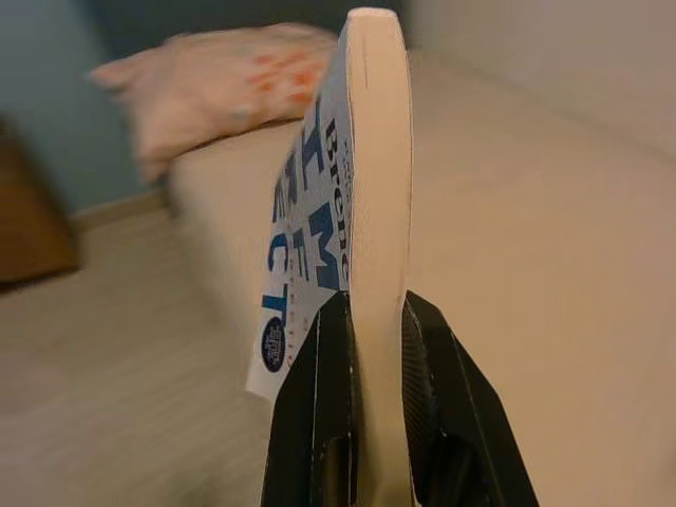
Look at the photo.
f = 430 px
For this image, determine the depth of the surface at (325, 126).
roughly 12.8cm

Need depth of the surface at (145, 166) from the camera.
roughly 88.7cm

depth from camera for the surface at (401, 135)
roughly 10.3cm

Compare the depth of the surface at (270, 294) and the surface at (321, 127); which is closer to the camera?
the surface at (321, 127)

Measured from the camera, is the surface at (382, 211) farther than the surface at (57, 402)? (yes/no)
no

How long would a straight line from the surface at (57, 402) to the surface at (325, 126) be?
roughly 107.2cm

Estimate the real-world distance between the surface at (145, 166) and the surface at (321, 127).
roughly 85.9cm

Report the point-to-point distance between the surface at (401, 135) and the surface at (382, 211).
roughly 2.0cm

